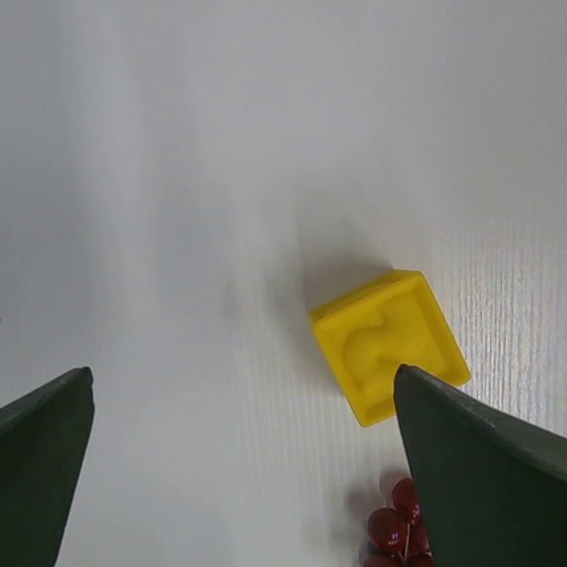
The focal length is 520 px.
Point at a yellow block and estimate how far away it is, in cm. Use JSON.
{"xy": [388, 343], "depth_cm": 23.1}
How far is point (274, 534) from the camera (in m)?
0.30
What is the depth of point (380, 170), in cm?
27.2
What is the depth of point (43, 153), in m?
0.28
